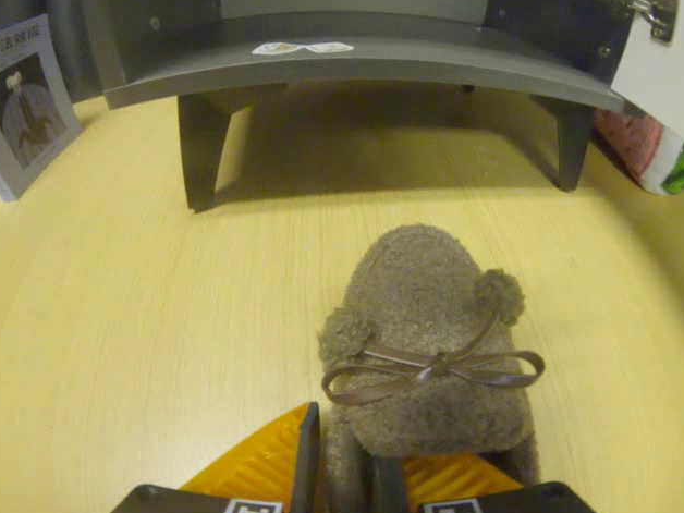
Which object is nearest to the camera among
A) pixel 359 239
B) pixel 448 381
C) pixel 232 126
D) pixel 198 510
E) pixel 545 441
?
pixel 198 510

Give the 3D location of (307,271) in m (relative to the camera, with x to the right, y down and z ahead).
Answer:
(-0.021, 0.011, 0.218)

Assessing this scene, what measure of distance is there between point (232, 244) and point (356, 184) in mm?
108

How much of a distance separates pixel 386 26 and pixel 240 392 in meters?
0.338

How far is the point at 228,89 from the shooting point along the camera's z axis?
186mm

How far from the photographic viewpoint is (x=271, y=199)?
0.257 m

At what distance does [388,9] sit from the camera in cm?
36.4

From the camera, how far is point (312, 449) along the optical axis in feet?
0.347

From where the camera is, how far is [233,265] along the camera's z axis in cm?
21.9

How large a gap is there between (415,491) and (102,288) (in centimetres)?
23.0

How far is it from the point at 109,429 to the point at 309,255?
0.175 meters

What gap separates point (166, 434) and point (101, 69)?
0.226 meters

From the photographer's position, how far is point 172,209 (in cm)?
25.4

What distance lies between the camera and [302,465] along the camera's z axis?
0.306 feet

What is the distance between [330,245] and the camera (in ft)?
0.760

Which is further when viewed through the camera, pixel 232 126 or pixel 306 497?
pixel 232 126

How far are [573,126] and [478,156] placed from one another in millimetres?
99

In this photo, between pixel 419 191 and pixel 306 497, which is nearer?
pixel 306 497

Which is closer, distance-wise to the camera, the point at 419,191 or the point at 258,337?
the point at 258,337

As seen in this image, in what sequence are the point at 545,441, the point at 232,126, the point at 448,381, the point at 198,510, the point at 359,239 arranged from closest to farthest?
the point at 198,510 < the point at 448,381 < the point at 545,441 < the point at 359,239 < the point at 232,126

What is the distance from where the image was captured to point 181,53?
182 mm

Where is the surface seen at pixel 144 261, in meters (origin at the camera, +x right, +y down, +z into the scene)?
(-0.136, 0.003, 0.219)

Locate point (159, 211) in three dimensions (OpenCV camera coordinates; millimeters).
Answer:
(-142, -41, 252)
